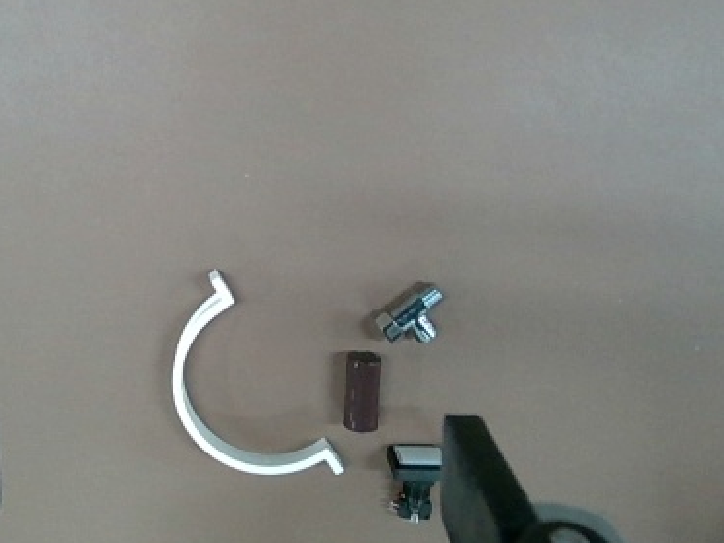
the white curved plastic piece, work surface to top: 18 mm
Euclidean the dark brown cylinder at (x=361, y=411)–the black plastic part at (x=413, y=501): 94 mm
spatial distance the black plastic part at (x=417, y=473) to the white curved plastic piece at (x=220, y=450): 166 mm
